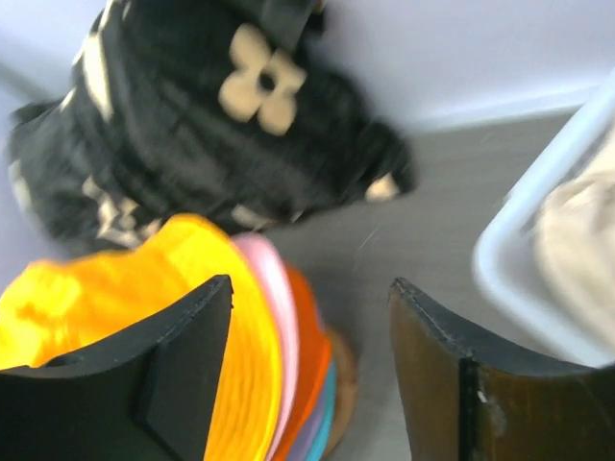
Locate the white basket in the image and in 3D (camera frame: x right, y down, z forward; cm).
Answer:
(528, 212), at (14.6, -1.2, 27.2)

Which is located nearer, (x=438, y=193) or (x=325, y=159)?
(x=438, y=193)

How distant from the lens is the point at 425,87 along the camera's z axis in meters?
0.47

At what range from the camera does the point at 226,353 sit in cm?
28.5

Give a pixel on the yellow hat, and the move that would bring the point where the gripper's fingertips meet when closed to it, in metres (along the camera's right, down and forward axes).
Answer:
(105, 299), offset (-0.127, 0.024, 0.114)

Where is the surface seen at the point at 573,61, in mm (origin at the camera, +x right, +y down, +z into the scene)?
(245, -156, 377)

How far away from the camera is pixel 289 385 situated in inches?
11.41

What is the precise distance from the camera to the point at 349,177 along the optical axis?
0.50 m

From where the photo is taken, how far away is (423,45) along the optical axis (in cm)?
42.1

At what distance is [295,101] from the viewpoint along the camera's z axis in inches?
17.63

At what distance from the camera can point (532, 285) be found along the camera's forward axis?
0.875ft

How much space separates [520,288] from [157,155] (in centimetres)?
37.3

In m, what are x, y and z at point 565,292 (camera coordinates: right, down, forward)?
(0.155, 0.037, 0.245)

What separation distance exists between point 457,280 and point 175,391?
34.1 cm

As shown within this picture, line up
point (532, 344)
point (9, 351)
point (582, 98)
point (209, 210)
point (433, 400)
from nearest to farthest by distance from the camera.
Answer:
point (433, 400) < point (9, 351) < point (532, 344) < point (582, 98) < point (209, 210)

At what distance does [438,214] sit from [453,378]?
37.1cm

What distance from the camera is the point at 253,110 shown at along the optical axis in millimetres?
430

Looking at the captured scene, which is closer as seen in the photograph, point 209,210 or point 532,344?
point 532,344

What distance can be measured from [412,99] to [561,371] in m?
0.48
